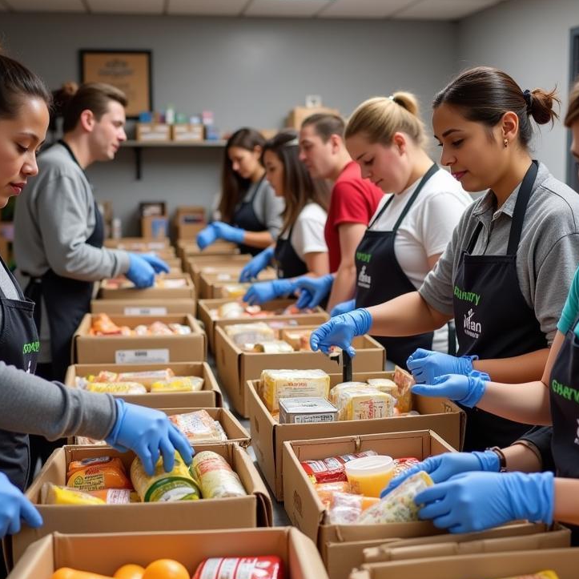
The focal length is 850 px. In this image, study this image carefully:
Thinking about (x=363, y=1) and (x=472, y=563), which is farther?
(x=363, y=1)

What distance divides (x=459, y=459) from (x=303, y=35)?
7.65 m

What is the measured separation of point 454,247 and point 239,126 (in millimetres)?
6654

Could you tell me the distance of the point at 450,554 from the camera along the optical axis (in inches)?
47.9

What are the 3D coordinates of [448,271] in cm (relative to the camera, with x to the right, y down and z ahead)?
(43, -5, 227)

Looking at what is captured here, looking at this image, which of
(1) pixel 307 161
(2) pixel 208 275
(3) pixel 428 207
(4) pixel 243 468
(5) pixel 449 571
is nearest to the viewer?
(5) pixel 449 571

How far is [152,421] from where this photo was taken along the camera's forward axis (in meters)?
1.50

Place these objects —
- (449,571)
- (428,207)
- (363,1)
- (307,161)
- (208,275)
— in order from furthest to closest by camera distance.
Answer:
(363,1)
(208,275)
(307,161)
(428,207)
(449,571)

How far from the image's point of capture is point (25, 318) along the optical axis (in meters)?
1.66

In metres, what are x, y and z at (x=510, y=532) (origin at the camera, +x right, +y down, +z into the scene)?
(0.34, 0.37, 1.28)

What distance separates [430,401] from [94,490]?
864 millimetres

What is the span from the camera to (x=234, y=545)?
128cm

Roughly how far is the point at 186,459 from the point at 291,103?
7410 millimetres

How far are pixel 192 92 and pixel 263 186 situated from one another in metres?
3.42

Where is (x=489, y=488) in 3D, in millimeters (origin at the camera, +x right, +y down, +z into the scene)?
(297, 296, 1237)

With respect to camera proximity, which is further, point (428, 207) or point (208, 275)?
point (208, 275)

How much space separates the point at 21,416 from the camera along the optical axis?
1420mm

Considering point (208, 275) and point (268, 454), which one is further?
point (208, 275)

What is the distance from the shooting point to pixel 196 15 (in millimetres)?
8404

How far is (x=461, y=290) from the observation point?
2068 millimetres

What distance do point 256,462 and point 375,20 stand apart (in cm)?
737

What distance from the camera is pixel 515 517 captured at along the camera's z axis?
1240 mm

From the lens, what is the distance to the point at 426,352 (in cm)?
200
